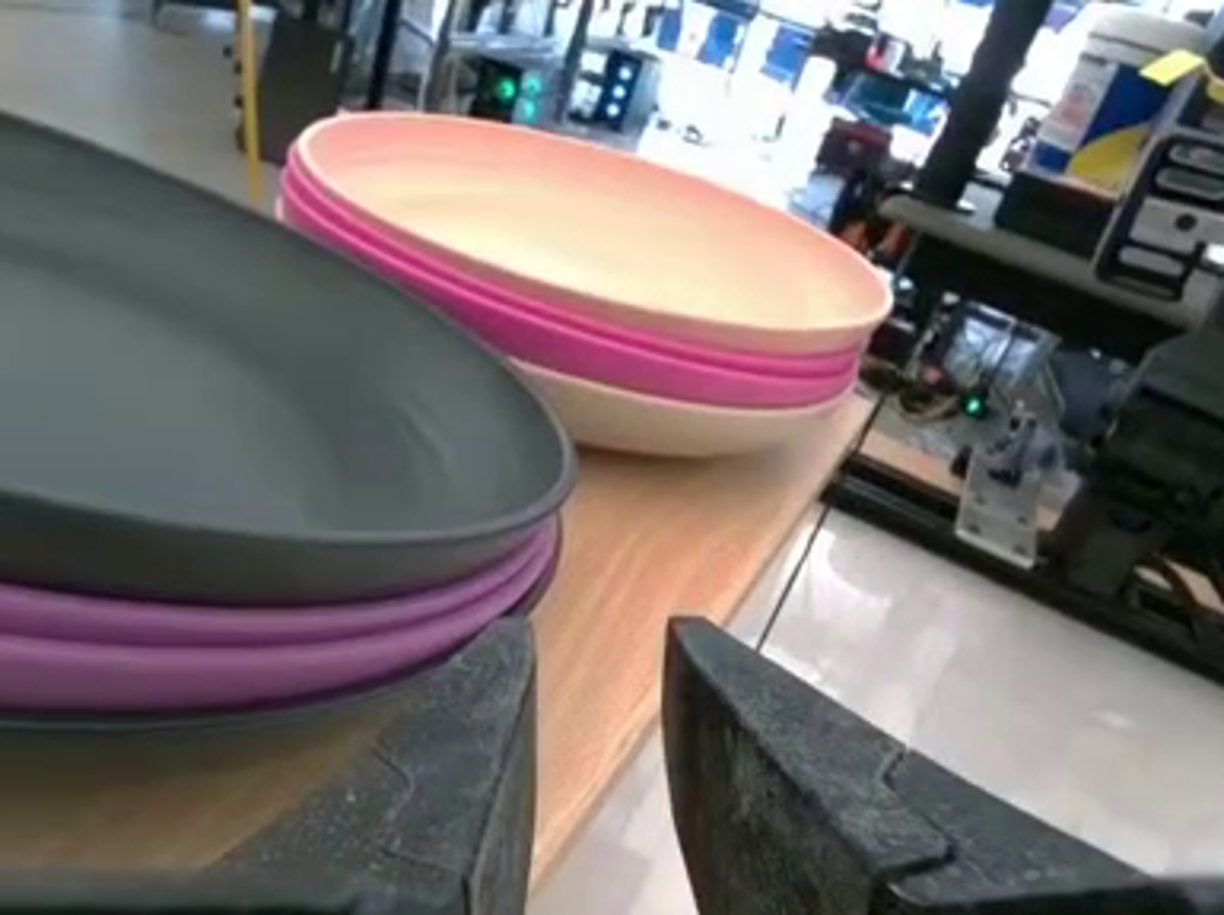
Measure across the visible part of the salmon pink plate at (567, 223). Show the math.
Physical size ≈ 18.9 cm
Opposite edges: (298, 142), (880, 316)
Apparent size = √((880 - 298)² + (316 - 142)²) = 607 px
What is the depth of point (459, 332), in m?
0.242
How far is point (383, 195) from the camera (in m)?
0.343
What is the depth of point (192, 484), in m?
0.207
